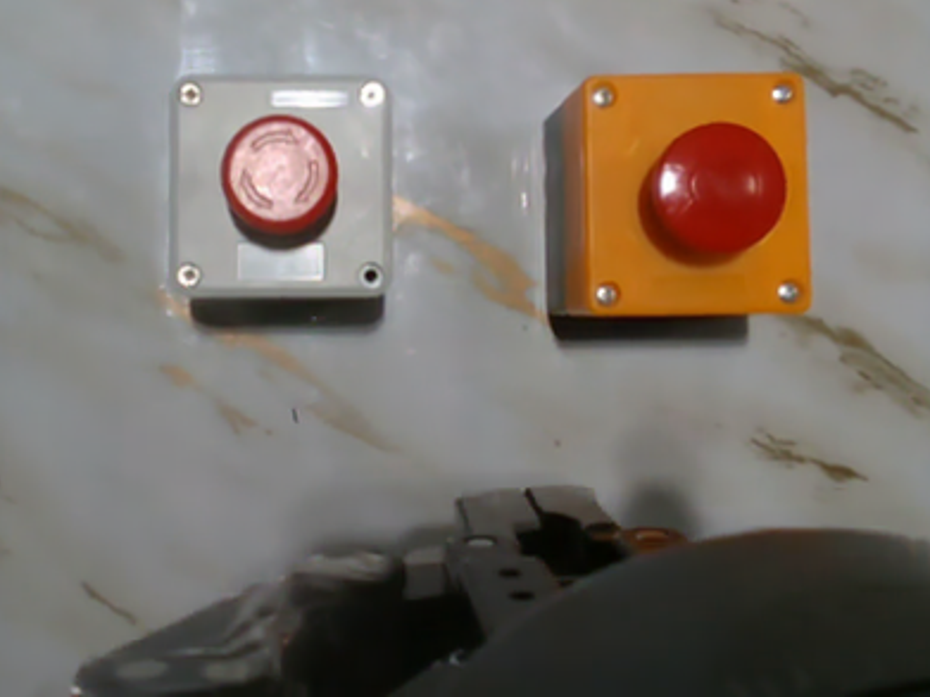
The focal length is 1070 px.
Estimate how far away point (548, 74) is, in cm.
41.5
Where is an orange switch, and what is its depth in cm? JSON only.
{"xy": [676, 148], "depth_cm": 33.1}
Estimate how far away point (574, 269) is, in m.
0.36
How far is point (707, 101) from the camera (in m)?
0.35
